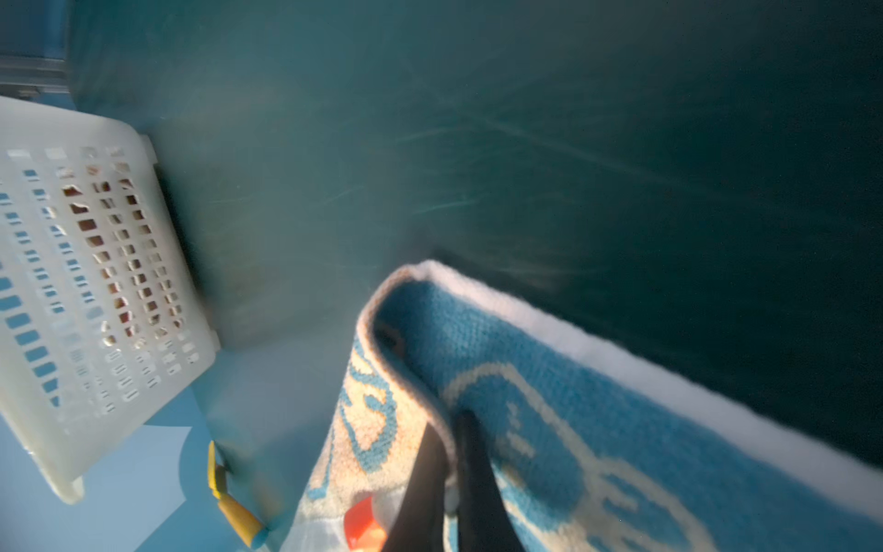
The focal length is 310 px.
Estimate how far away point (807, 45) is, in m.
0.04
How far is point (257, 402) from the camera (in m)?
0.26
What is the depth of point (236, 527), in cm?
44.2
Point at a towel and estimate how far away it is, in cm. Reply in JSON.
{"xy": [633, 462], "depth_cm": 6.4}
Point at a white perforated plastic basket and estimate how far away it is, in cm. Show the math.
Location: (106, 334)
Endpoints: (107, 119), (107, 451)
Apparent size = 451 - 119 = 332 px
True size ≈ 20.9 cm
Depth = focal length × true size / apparent size = 310 × 20.9 / 332 = 19.5 cm
